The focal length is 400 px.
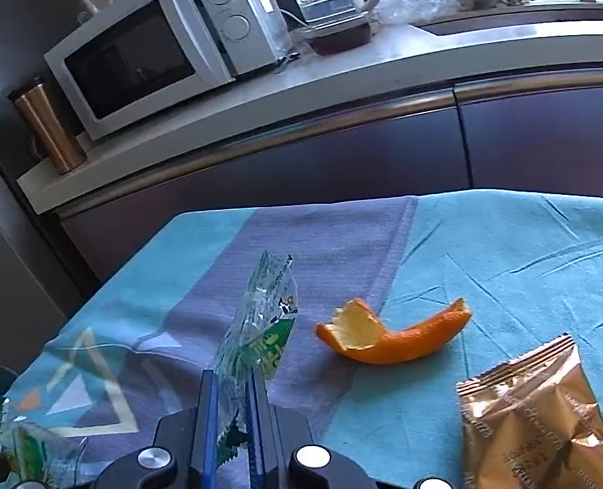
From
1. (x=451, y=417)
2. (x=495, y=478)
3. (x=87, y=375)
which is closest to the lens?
(x=495, y=478)

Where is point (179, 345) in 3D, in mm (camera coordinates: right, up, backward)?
(-86, -72, -269)

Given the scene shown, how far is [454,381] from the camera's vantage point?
7.42 inches

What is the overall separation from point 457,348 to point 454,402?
34 mm

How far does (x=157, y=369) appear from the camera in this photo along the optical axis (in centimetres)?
25.4

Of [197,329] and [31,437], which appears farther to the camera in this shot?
[197,329]

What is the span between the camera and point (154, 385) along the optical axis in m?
0.248

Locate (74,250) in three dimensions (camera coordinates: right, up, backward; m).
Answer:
(-0.479, -0.006, -0.752)

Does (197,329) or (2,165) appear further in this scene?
(2,165)

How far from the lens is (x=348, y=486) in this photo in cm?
6.6

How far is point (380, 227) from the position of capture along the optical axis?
0.314 metres

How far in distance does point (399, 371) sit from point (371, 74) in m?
0.400

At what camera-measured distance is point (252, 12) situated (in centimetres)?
63.0

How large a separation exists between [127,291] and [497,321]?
327mm

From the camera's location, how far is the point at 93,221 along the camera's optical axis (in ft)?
2.195

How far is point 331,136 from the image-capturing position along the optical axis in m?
0.536

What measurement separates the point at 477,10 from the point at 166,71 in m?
0.715

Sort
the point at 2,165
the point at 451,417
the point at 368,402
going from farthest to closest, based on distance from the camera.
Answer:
the point at 2,165
the point at 368,402
the point at 451,417

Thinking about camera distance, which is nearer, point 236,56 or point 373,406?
point 373,406

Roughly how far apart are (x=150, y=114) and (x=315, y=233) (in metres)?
0.581

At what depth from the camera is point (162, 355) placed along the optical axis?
0.840 ft

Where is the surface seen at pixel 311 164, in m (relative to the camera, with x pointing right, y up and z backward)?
(0.016, 0.113, -0.562)

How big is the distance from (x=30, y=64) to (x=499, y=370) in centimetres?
100.6
